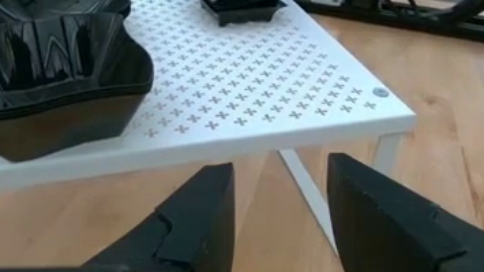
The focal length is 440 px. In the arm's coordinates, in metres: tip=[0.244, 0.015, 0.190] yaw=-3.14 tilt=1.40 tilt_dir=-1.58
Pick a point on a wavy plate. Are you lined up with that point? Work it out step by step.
Wavy plate: pixel (41, 66)
Where the gripper would land if lowered straight down: below the image
Gap right in the image ≈ -0.112 m
Gap up in the image ≈ 0.125 m
Image right, in the arm's axes = (cos(yaw), sin(yaw)) = (cos(-3.14), sin(-3.14)) = (-1.000, -0.002)
Image up, in the arm's axes = (-sin(yaw), cos(yaw)) = (0.002, -1.000)
Move = gap right * image right + gap up * image up = -0.112 * (-1.000, -0.002) + 0.125 * (0.002, -1.000) = (0.112, -0.125) m
Target = tip + move = (0.244, 0.015) + (0.112, -0.125) = (0.356, -0.110) m
Length of the move = sqrt(0.112^2 + (-0.125)^2) = 0.168 m
Lined up (within 0.02 m)? 0.168 >= 0.02, so no
